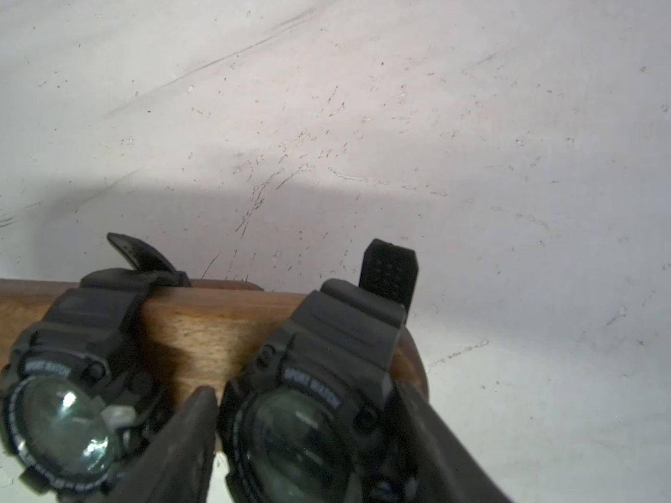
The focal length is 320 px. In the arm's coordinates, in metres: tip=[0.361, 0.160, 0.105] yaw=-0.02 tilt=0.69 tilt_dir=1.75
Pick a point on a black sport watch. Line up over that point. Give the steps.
Black sport watch: at (310, 414)
Where the gripper would land: (303, 401)
Offset right in the image ≈ 0.004 m
Offset up in the image ≈ 0.001 m
Image right, in the arm's axes = (cos(yaw), sin(yaw)) = (cos(-0.02), sin(-0.02)) = (1.000, -0.020)
Image up, in the arm's axes = (-sin(yaw), cos(yaw)) = (0.020, 1.000)
Move = offset right × image right + offset up × image up = 0.004 × (1.000, -0.020) + 0.001 × (0.020, 1.000) = (0.004, 0.001) m
Goal = tip + move = (0.361, 0.160) + (0.004, 0.001) = (0.365, 0.161) m
Length of the move = √(0.004² + 0.001²) = 0.004 m
Lined up already (within 0.02 m)? 0.004 < 0.02, so yes
